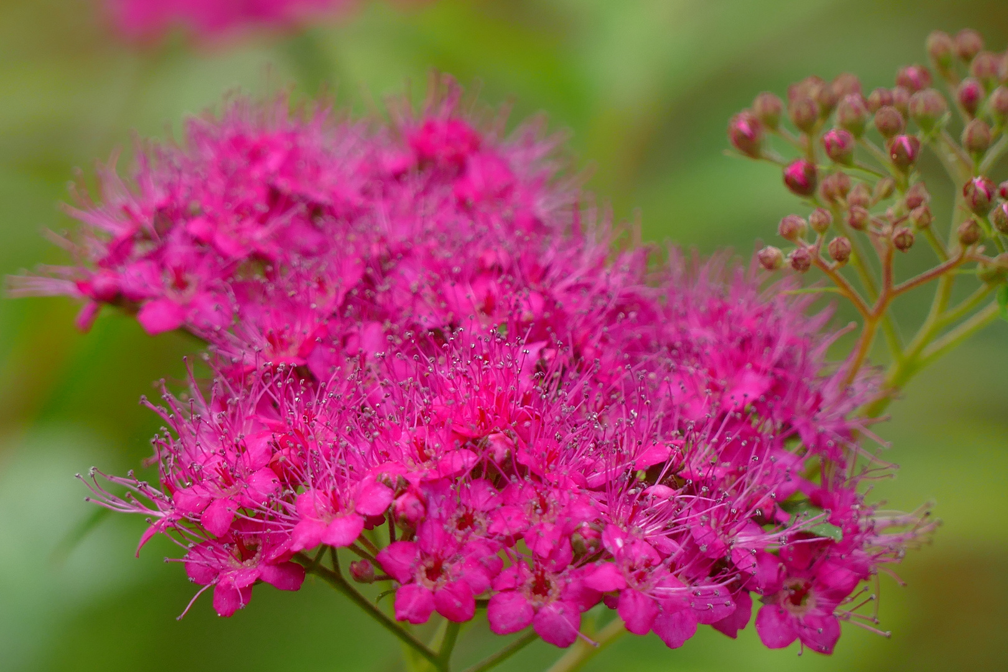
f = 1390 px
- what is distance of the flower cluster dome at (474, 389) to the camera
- About 7.8 cm.
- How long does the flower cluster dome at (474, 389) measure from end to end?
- Maybe 5.2 cm.
